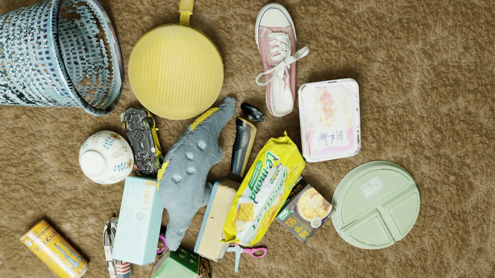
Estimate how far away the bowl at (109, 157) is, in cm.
72.5
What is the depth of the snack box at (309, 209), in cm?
83.1
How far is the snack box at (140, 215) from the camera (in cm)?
74.2
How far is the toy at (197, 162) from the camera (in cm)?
72.9
